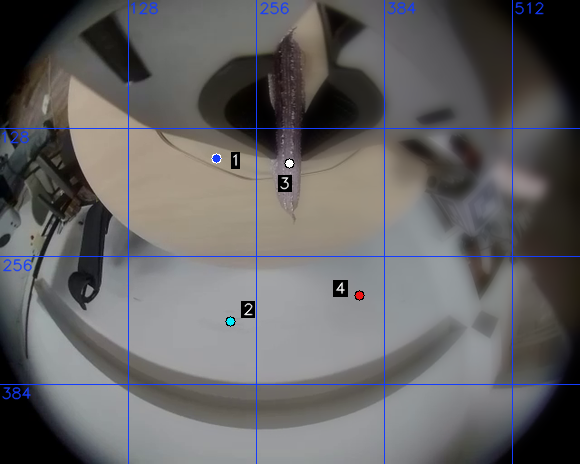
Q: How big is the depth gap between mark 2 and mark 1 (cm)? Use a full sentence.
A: From the viewpoint, mark 2 is farther than mark 1 by approximately 36.8 cm.
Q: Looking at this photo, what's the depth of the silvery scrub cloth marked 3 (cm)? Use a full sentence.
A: The silvery scrub cloth marked 3 lies at roughly 9.9 cm from the camera.
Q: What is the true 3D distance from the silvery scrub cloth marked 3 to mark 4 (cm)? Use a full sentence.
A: Going straight from the silvery scrub cloth marked 3 to mark 4 covers 83.4 cm.
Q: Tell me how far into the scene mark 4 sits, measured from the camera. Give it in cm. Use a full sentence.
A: The distance between the lens and mark 4 is 69.4 cm.
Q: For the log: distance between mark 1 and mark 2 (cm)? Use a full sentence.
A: Mark 2 lies at a distance from mark 1 of about 71.0 cm.
